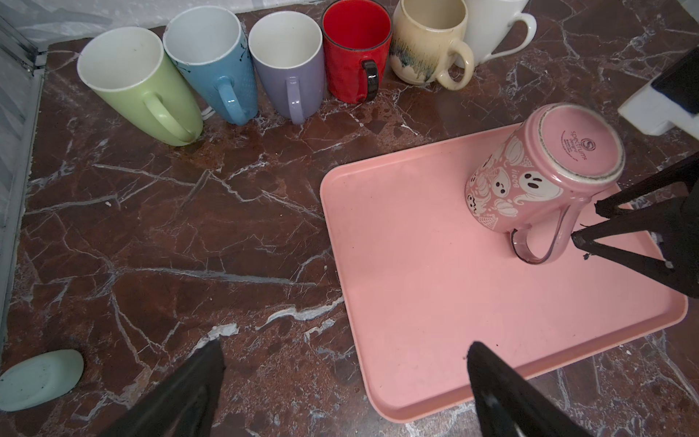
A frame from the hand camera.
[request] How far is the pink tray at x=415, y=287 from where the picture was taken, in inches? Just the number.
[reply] 11.1
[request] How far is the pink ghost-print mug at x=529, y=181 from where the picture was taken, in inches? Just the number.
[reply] 8.8
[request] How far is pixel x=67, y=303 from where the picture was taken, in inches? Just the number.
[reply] 10.6
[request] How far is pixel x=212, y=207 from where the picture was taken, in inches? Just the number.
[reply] 12.2
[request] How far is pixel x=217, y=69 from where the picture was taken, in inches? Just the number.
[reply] 10.1
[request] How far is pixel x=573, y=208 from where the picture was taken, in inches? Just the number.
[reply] 8.6
